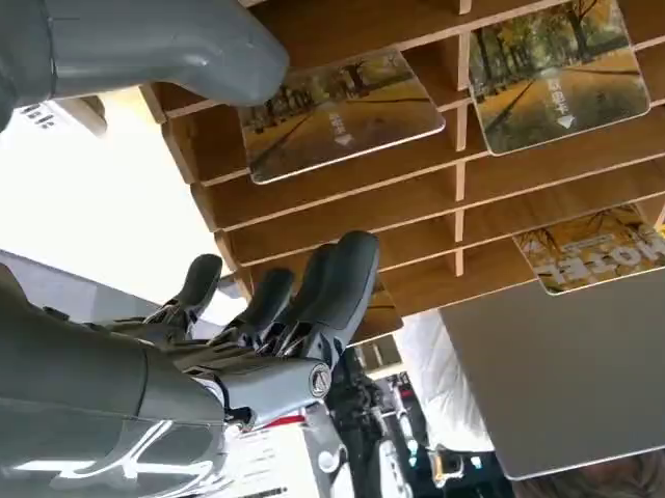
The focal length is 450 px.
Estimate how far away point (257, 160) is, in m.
0.13
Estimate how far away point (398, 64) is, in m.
0.14
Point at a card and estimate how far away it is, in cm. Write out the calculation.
Location: (558, 85)
Edges: (474, 97), (632, 50)
Apparent size = √((632 - 474)² + (97 - 50)²) = 165 px
Actual size ≈ 5.3 cm
Distance = focal length · actual size / apparent size = 450 · 5.3 / 165 = 14.5 cm
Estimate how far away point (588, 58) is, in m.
0.15
